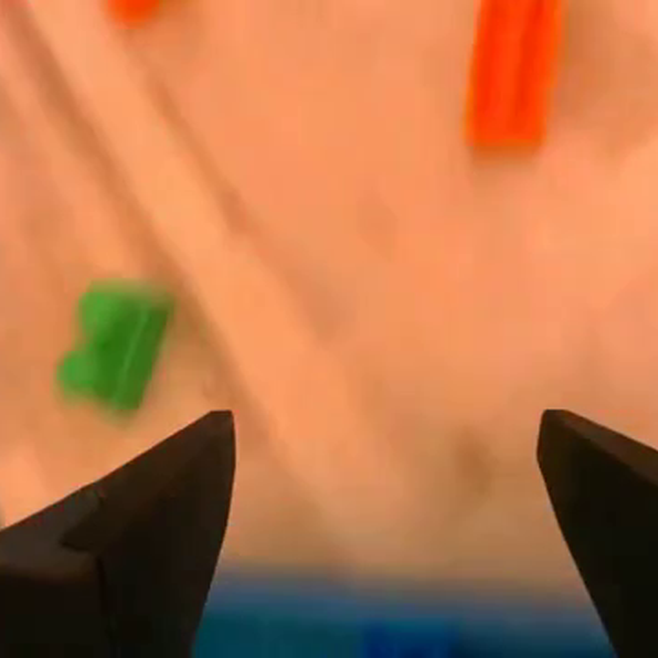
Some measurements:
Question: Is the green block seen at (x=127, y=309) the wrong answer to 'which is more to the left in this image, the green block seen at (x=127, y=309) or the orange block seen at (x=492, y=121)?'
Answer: no

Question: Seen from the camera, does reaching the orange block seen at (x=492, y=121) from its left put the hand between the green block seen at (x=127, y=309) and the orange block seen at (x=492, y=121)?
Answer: yes

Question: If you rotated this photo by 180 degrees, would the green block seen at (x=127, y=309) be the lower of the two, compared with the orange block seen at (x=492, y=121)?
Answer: no

